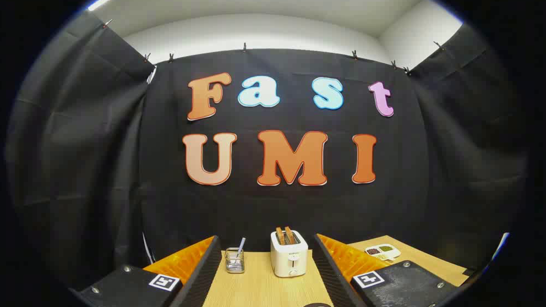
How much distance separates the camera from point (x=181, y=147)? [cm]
83.9 centimetres

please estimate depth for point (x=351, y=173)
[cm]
85.5 centimetres

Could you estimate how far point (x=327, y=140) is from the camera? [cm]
86.9 centimetres

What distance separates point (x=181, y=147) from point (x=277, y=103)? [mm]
556 millimetres

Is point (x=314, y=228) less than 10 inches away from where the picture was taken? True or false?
false

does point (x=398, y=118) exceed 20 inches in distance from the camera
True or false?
true

